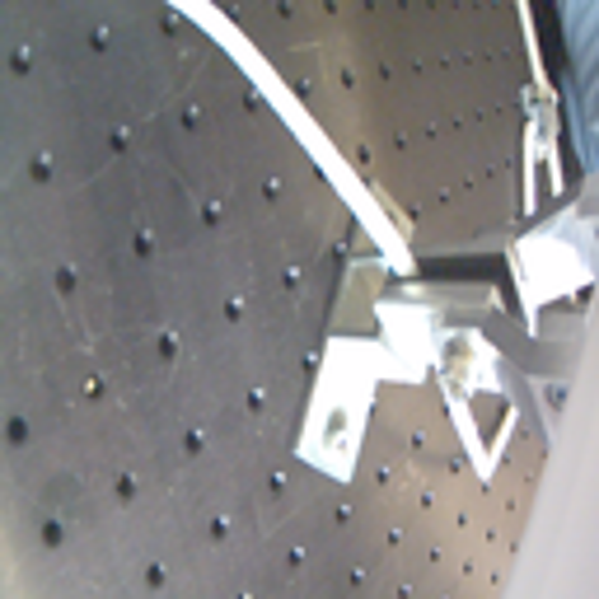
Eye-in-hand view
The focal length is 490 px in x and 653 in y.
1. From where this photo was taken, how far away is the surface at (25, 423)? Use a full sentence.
In this image, the depth of the surface at (25, 423) is roughly 121 millimeters.
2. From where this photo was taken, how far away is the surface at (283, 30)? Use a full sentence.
In this image, the depth of the surface at (283, 30) is roughly 177 millimeters.
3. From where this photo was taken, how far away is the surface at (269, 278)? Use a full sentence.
In this image, the depth of the surface at (269, 278) is roughly 170 millimeters.
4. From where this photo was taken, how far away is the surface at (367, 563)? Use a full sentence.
In this image, the depth of the surface at (367, 563) is roughly 198 millimeters.
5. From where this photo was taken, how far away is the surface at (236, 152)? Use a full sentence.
In this image, the depth of the surface at (236, 152) is roughly 163 millimeters.
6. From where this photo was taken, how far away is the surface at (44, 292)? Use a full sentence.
In this image, the depth of the surface at (44, 292) is roughly 125 millimeters.
